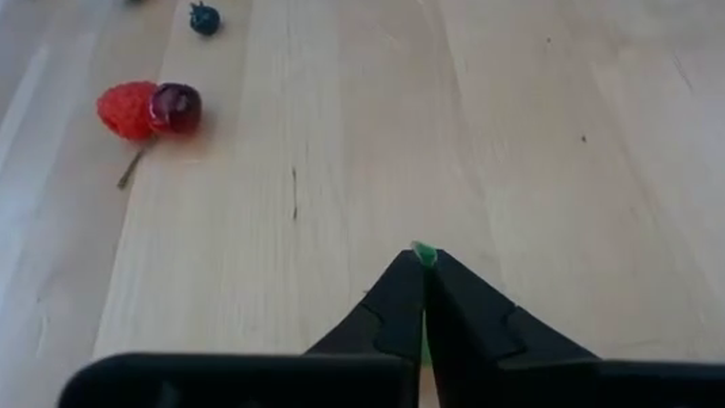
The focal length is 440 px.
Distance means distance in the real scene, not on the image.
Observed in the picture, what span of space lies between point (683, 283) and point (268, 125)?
15.1cm

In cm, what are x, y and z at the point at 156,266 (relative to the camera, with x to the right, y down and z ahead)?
(-7.5, 2.3, 16.4)

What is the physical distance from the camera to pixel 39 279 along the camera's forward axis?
17.6 centimetres

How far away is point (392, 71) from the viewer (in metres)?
0.176

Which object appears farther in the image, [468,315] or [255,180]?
[255,180]

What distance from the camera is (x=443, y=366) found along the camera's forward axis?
3.27 inches

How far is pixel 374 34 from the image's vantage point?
0.619 feet

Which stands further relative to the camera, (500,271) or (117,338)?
(117,338)

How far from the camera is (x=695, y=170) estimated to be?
0.409 ft

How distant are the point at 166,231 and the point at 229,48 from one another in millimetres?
96

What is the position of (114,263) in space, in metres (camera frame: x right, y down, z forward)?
(-0.093, 0.022, 0.170)

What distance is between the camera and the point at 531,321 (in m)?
0.068

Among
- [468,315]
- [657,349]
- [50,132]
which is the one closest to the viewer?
[468,315]

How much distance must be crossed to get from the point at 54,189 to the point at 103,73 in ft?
0.225

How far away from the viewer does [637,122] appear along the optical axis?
13.7cm

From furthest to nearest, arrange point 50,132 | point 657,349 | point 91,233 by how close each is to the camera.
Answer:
1. point 50,132
2. point 91,233
3. point 657,349

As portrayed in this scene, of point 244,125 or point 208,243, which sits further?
point 244,125

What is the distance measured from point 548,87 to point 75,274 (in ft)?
0.623

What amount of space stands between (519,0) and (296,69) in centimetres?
9.8

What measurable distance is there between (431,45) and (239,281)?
0.385 feet

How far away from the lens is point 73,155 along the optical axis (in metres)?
0.206

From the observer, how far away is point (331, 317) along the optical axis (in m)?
0.136

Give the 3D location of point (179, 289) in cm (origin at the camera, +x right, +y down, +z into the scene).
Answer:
(-6.4, 3.0, 15.6)
